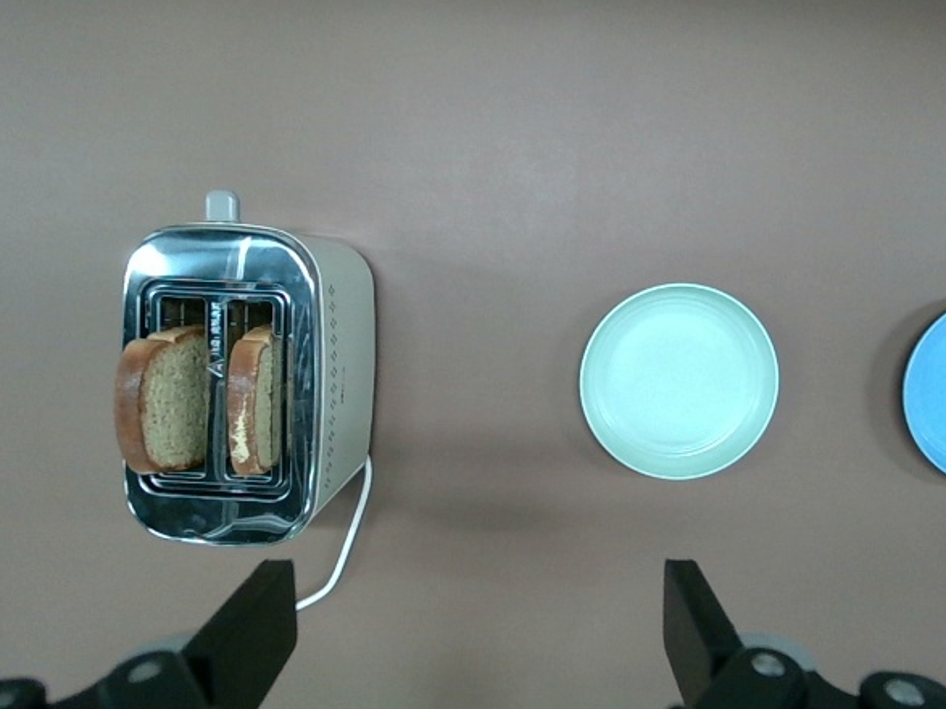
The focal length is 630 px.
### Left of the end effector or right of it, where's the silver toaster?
Left

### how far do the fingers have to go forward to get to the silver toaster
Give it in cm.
36.1 cm

